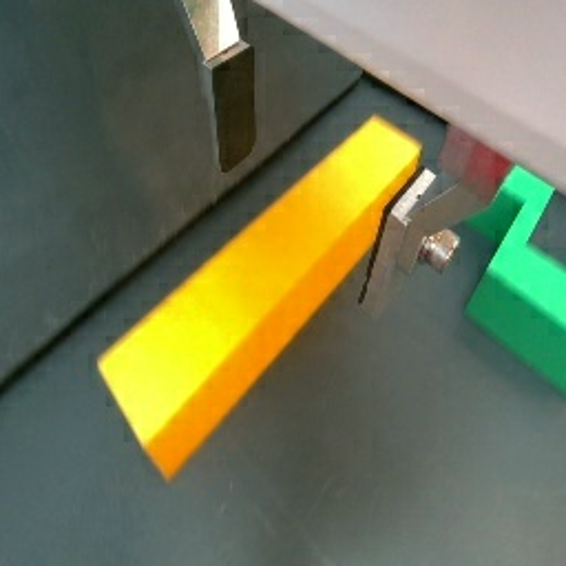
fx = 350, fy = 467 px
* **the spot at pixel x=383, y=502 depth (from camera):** 15.3 centimetres.
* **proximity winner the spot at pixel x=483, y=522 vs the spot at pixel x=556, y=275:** The spot at pixel x=483, y=522.
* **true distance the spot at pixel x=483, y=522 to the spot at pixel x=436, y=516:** 2.0 centimetres.
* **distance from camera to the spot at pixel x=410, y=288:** 21.0 centimetres.
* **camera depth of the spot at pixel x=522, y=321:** 17.7 centimetres.
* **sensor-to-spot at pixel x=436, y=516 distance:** 15.0 centimetres.
